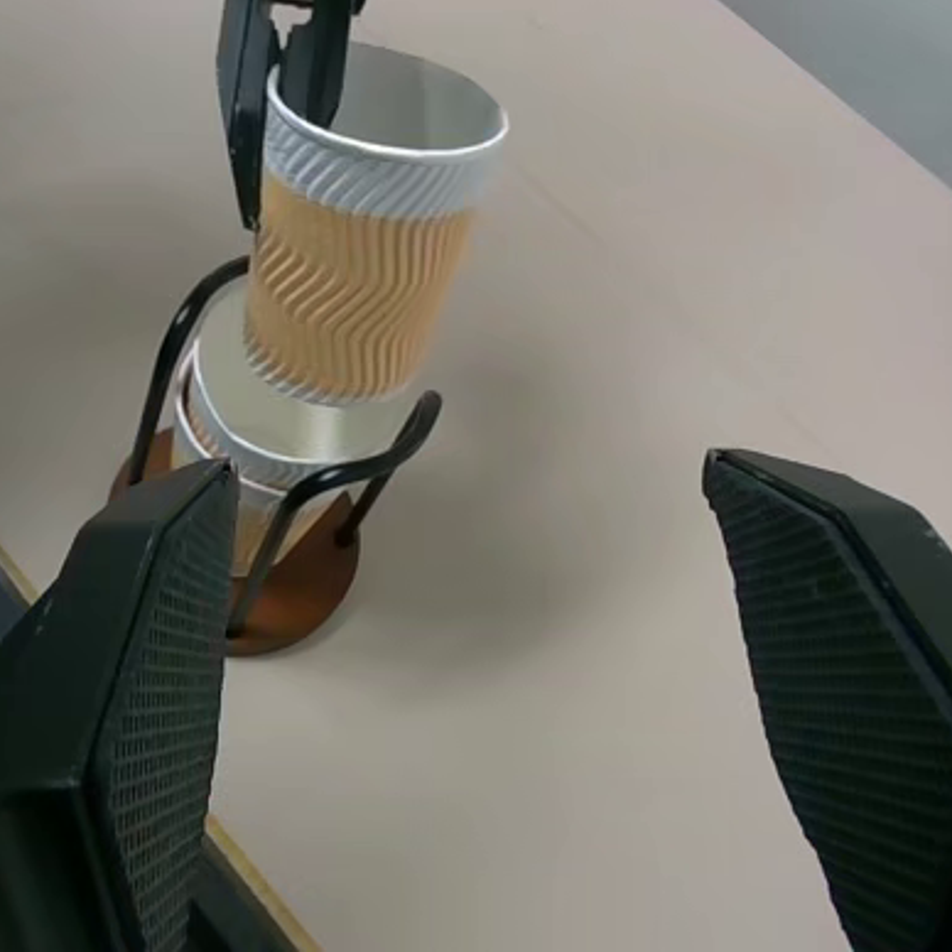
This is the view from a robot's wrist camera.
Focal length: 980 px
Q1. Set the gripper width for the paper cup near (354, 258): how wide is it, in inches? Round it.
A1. Approximately 2 inches.

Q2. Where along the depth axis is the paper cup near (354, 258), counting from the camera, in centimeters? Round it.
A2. Approximately 25 centimeters.

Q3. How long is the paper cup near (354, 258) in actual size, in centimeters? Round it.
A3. Approximately 10 centimeters.

